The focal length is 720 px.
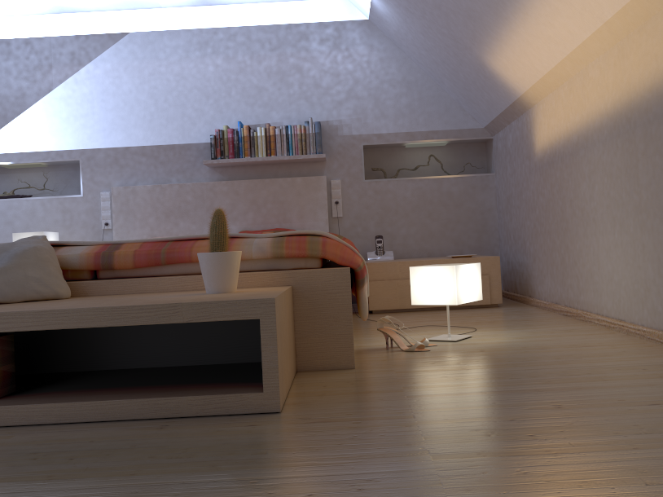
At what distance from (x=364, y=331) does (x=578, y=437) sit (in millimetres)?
2208

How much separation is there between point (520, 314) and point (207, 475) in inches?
120

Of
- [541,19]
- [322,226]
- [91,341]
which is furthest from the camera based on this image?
[322,226]

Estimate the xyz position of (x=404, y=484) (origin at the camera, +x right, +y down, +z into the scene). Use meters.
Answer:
(0.13, 0.42, 1.30)

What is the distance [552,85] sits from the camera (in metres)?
3.91

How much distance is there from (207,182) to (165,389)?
11.8 feet

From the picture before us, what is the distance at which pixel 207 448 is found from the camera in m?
1.61

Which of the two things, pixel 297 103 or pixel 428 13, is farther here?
pixel 297 103

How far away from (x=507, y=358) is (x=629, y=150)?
1.06 meters

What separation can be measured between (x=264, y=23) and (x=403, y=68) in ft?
3.75

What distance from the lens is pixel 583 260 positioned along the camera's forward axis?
3629 mm

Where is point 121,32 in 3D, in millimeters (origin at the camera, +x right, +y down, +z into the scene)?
(-1640, -1686, 5630)

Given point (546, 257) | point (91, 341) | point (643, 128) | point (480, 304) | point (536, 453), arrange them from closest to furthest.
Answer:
point (536, 453)
point (91, 341)
point (643, 128)
point (546, 257)
point (480, 304)

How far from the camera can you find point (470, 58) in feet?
14.9

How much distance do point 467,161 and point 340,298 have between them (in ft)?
11.8

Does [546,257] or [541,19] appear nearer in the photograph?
[541,19]

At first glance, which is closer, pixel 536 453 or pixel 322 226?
pixel 536 453

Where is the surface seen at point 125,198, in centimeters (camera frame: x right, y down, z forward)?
(-157, -38, 552)

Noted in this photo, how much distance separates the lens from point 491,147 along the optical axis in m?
5.65

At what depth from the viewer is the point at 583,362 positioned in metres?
2.45

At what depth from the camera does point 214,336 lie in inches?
97.7

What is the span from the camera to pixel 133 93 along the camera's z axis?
5.63m

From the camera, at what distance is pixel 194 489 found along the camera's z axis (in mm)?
1340
